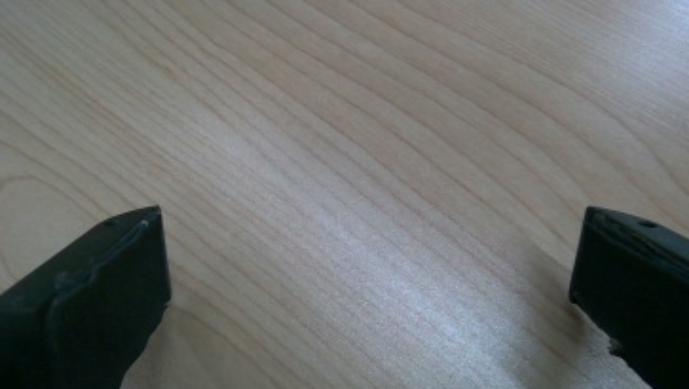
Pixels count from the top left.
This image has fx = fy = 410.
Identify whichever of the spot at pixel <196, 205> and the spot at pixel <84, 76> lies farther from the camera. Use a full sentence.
Given the spot at pixel <196, 205> and the spot at pixel <84, 76>, the farther one from the lens is the spot at pixel <84, 76>.
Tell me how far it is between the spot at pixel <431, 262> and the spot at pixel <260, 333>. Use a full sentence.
In the real scene, the spot at pixel <431, 262> and the spot at pixel <260, 333> are separated by 45 mm, point to point.
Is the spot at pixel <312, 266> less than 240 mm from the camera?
yes
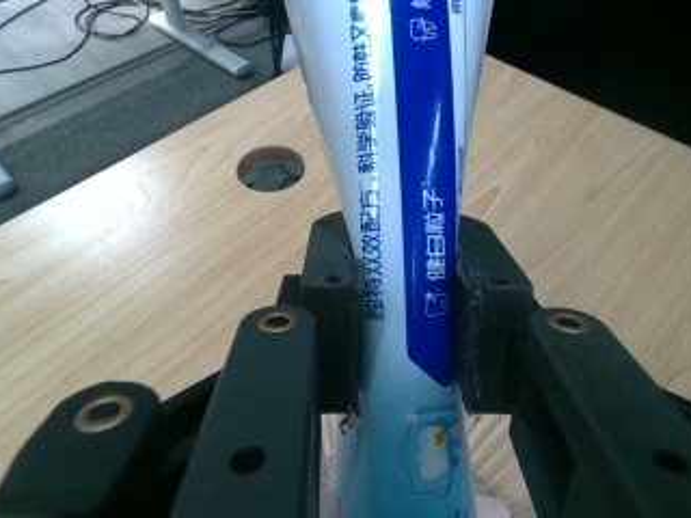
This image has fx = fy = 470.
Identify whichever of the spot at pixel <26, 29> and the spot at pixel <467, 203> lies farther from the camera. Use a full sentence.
Given the spot at pixel <26, 29> and the spot at pixel <467, 203>, the farther one from the lens is the spot at pixel <26, 29>.
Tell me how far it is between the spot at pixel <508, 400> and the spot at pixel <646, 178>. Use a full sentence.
In the real scene, the spot at pixel <508, 400> and the spot at pixel <646, 178> are separated by 334 mm, point to point.
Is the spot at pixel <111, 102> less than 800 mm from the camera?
no
